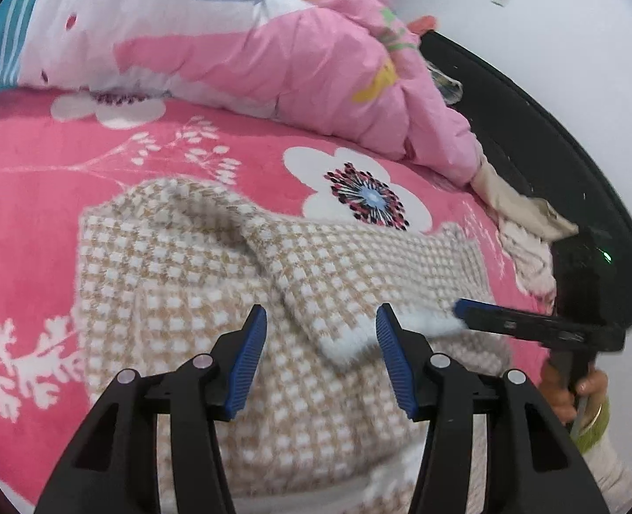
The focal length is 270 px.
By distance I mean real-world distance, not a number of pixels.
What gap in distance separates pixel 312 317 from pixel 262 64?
0.302m

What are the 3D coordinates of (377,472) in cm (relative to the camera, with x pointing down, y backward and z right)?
(15.1, -14.0, 4.2)

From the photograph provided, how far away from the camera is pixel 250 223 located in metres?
0.184

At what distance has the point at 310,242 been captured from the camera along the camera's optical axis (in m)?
0.201

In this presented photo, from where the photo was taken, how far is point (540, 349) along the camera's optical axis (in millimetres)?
373

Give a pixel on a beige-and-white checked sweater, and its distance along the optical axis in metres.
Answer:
(180,281), 0.145 metres

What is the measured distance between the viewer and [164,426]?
0.101 m

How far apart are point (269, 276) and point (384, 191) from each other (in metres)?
0.285

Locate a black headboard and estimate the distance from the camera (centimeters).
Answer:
(540, 132), 62.9 centimeters

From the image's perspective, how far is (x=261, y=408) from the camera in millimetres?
134

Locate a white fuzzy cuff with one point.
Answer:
(347, 343)

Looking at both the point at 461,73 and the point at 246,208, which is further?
the point at 461,73

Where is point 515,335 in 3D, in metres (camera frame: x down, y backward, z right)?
(0.062, -0.157, 0.151)

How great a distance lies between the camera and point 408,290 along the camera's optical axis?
0.720 feet

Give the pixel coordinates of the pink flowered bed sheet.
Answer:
(35, 193)

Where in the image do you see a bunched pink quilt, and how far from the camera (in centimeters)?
(276, 53), 26.5 centimeters

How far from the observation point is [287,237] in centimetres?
19.3

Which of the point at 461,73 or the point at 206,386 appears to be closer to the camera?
the point at 206,386

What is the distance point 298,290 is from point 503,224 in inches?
24.78

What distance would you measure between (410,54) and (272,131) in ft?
0.953

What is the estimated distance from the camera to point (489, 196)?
0.581 meters

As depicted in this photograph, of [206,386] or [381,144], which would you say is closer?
[206,386]
